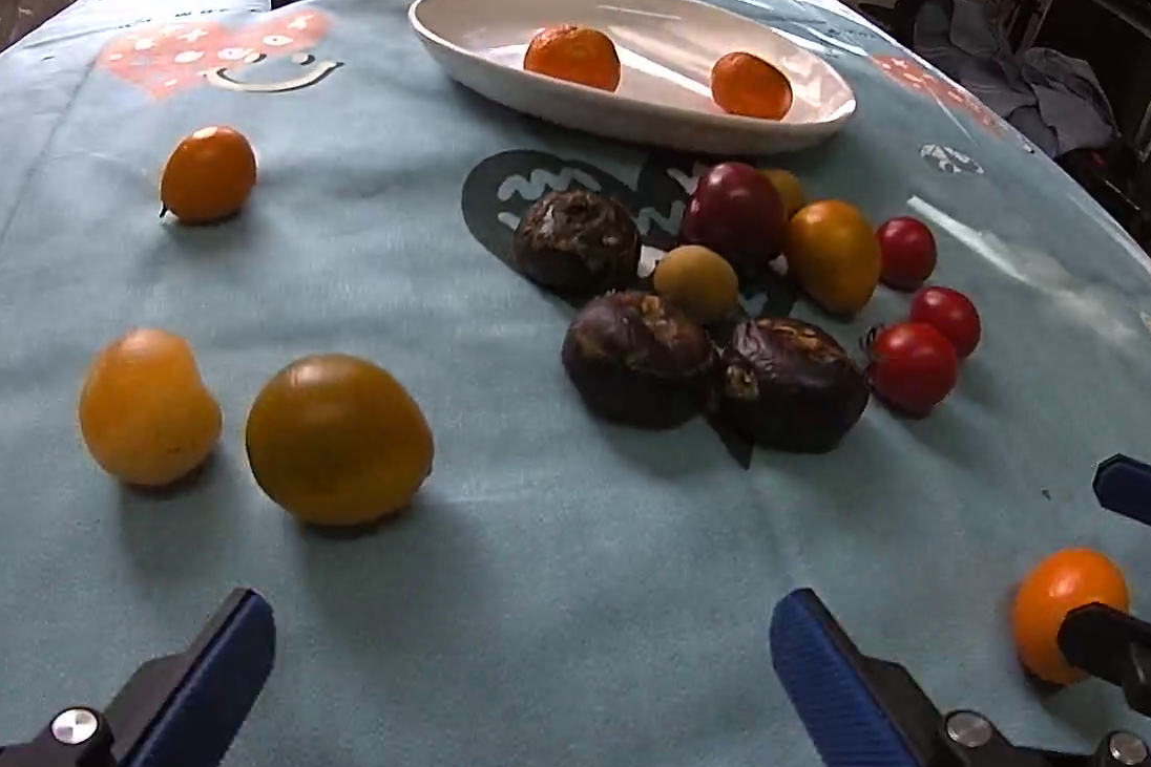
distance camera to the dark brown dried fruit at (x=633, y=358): 0.162 meters
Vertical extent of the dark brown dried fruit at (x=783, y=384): 0.023 meters
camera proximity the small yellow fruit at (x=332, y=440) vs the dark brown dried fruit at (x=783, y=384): the small yellow fruit
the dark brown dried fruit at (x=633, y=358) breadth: 0.040 meters
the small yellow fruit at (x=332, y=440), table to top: 0.032 meters
